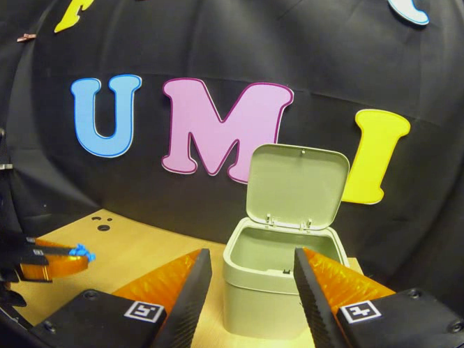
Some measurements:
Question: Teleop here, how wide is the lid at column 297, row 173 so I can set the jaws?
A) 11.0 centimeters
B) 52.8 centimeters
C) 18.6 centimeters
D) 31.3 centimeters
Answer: C)

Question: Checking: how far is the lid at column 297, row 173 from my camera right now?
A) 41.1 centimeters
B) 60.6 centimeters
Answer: A)

